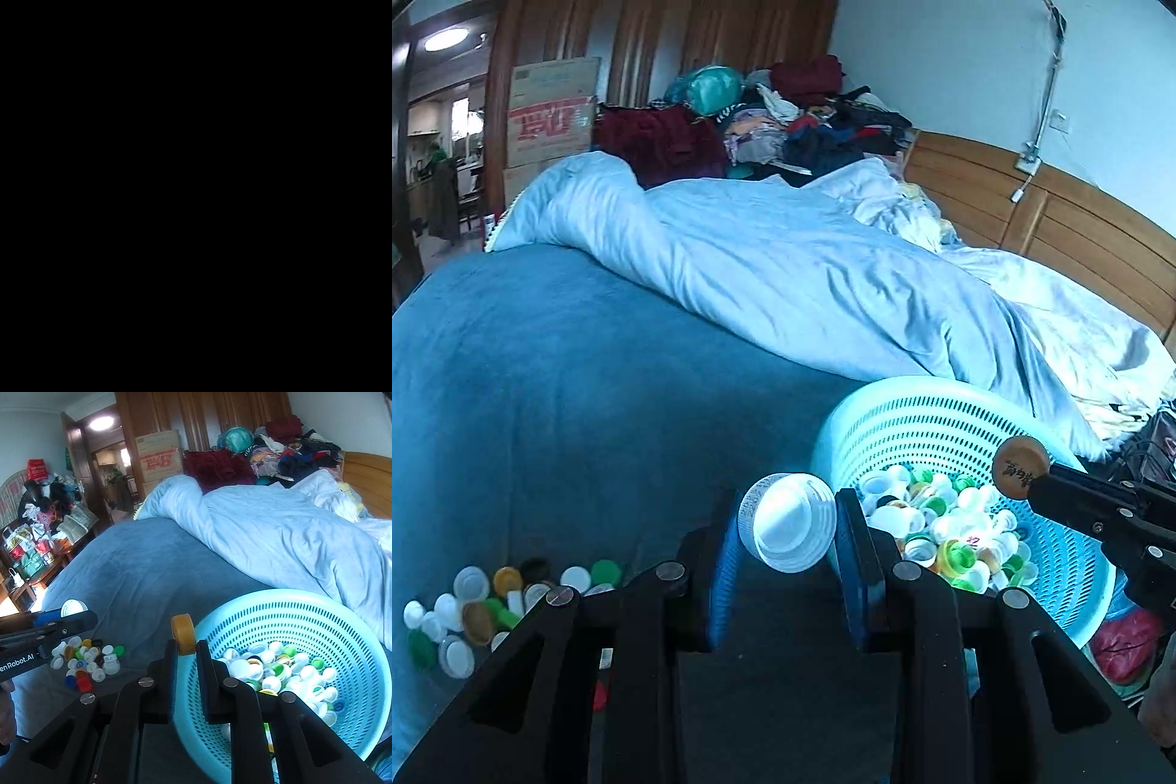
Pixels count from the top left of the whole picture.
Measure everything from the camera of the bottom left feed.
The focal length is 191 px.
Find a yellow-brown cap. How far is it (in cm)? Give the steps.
Pixel: (183, 634)
Edges: (180, 614), (187, 655)
Span in the image = √((187 - 180)² + (655 - 614)²) = 42 px
True span ≈ 2.9 cm
Distance from the camera = focal length × true span / span in the image = 191 × 2.9 / 42 = 13.2 cm
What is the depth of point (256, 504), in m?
0.896
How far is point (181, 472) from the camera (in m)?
1.461
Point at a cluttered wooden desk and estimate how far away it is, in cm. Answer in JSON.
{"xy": [32, 555], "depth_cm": 119.3}
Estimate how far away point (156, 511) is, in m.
1.280
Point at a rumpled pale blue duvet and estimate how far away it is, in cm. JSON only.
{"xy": [279, 536], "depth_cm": 58.0}
